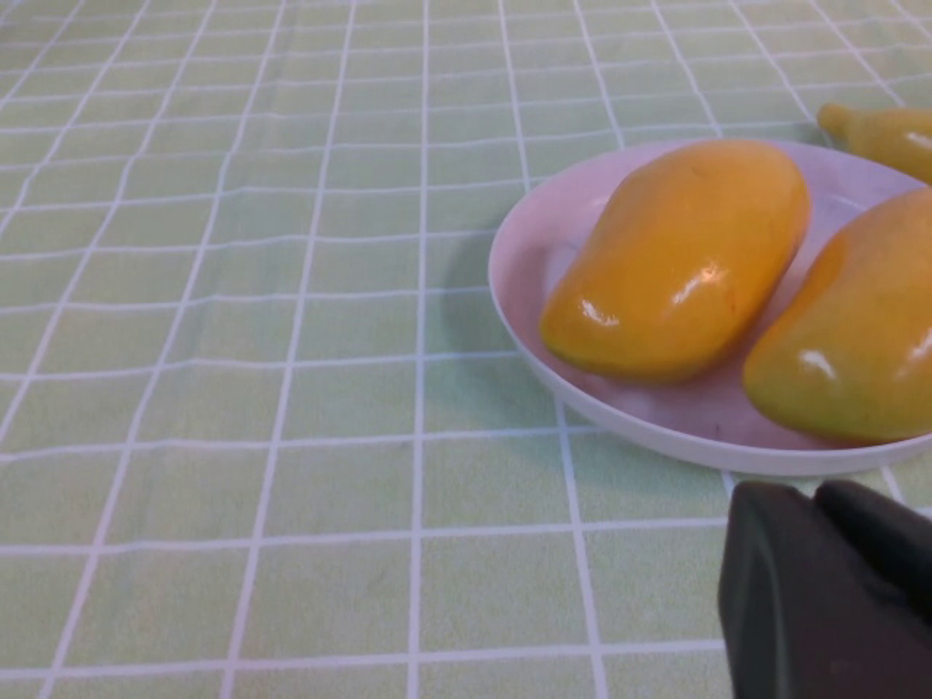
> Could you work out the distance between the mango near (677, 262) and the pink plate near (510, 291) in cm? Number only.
7.7
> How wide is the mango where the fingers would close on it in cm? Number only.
6.4
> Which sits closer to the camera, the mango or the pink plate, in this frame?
mango
